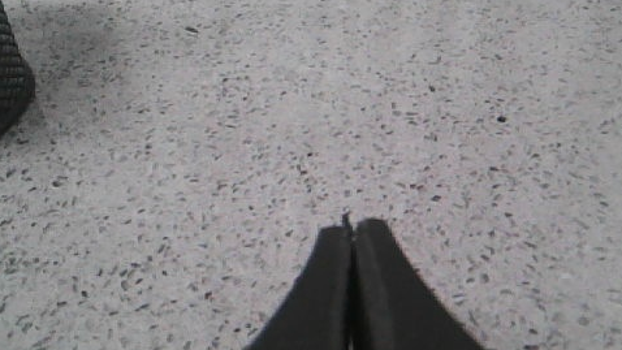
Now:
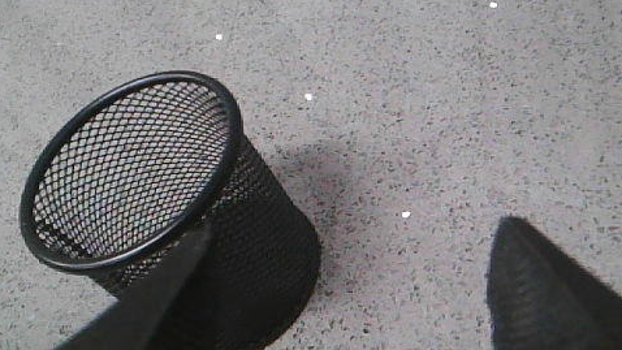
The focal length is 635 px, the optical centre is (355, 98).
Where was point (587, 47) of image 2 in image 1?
out of view
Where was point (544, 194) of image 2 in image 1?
[341, 77]
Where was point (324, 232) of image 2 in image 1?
[46, 83]
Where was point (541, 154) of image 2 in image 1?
[349, 44]
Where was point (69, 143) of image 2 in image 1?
out of view
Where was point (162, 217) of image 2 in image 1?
out of view
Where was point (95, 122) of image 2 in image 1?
out of view
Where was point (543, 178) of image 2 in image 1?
[344, 65]
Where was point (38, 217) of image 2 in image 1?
out of view
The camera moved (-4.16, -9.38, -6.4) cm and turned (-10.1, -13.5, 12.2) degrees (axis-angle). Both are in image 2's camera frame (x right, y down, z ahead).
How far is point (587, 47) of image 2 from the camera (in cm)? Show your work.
Match in image 1: out of view, so can't triangulate
Depth by eye ≈ 33.1 cm
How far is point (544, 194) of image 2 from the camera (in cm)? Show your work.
Match in image 1: (341, 77)
Lens distortion: small
Without the rotation = (341, 77) rotated by (10.1, 13.5, -12.2) degrees = (477, -51)
Disparity in y = -51 - 194 = -245 px
Pixels from centre = -51 - 98 = -149 px
Depth = (focal length × move down - pixels from centre × move ahead) / disparity = (635 × (-9.38) - (-149) × (-6.4)) / (-245) = (-5956.3 - 953.6) / (-245) = -6909.9 / (-245) = 28.2 cm
